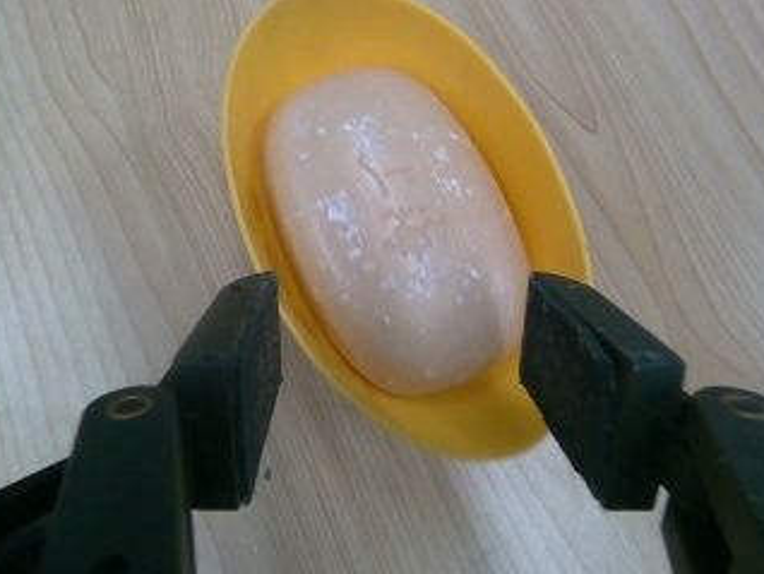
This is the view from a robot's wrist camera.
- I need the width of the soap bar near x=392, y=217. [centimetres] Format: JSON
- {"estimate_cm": 5.7}
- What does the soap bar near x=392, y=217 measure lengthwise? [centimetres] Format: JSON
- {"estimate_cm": 8.6}
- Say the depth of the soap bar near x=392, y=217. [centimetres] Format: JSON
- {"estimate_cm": 12.8}
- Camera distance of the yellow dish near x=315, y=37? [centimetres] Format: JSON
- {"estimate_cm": 14.6}
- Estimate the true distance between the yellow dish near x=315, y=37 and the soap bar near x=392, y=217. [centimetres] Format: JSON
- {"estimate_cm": 6.0}
